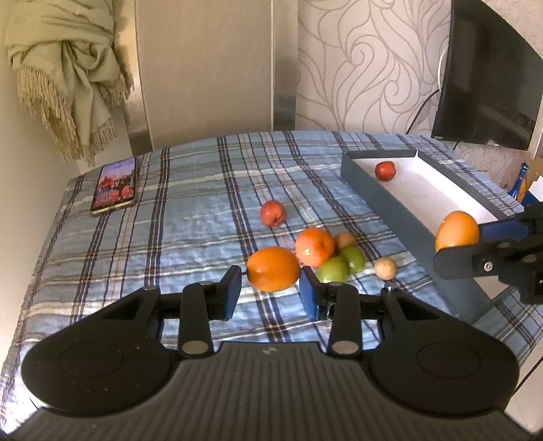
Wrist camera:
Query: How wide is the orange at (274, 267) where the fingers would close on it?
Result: 31mm
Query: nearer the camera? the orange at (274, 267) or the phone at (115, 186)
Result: the orange
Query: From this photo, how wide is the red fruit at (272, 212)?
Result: 29mm
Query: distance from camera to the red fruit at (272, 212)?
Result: 285mm
